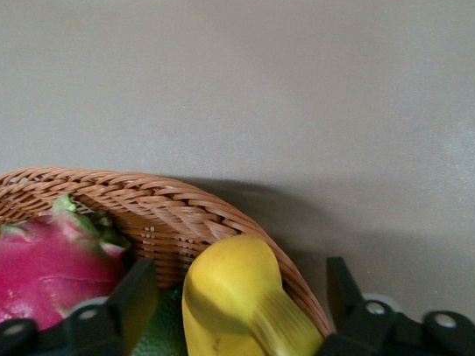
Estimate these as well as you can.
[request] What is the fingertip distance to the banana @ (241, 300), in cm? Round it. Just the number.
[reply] 5
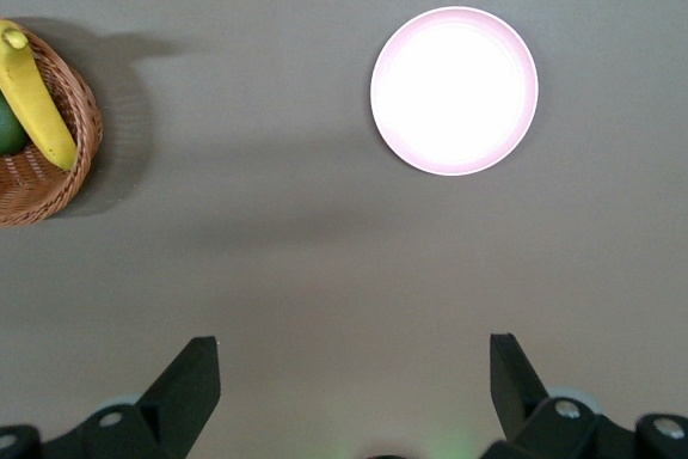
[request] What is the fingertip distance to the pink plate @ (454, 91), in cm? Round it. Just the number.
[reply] 44
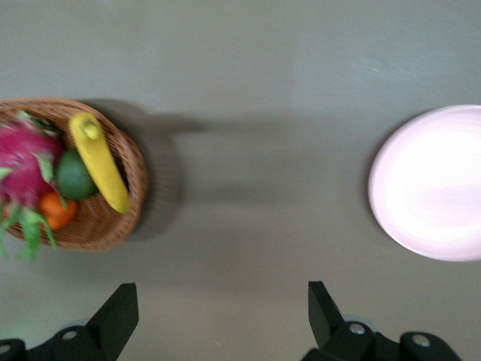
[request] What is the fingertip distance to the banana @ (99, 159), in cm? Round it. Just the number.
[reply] 33
